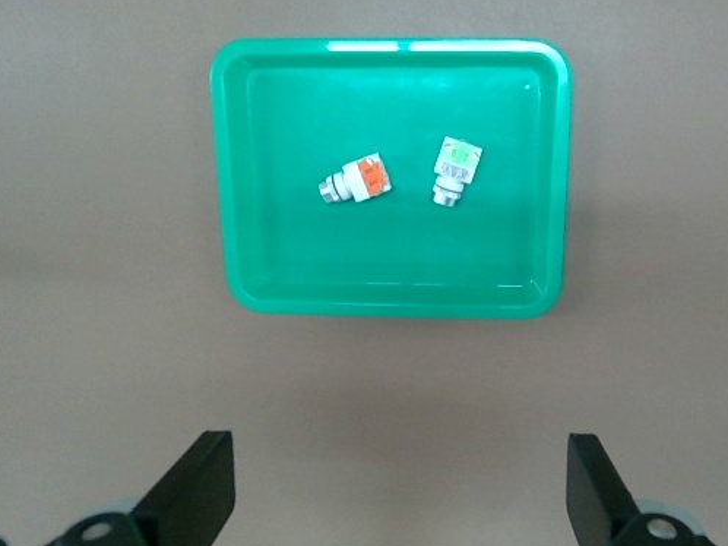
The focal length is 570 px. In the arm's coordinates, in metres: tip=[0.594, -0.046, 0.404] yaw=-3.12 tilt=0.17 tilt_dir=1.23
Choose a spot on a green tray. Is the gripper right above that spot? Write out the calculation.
Green tray: pixel (303, 107)
Where the gripper would land: (451, 198)
Error right in the picture ≈ -0.144 m
Error up in the picture ≈ 0.086 m
Picture right, in the arm's axes = (cos(yaw), sin(yaw)) = (cos(-3.12), sin(-3.12)) = (-1.000, -0.022)
Picture up, in the arm's axes = (-sin(yaw), cos(yaw)) = (0.022, -1.000)
Move = error right · picture right + error up · picture up = -0.144 · (-1.000, -0.022) + 0.086 · (0.022, -1.000) = (0.146, -0.083) m
Goal = tip + move = (0.594, -0.046) + (0.146, -0.083) = (0.740, -0.129) m
Length of the move = √(0.146² + (-0.083)²) = 0.168 m
Lined up (within 0.02 m)? 0.168 ≥ 0.02, so no
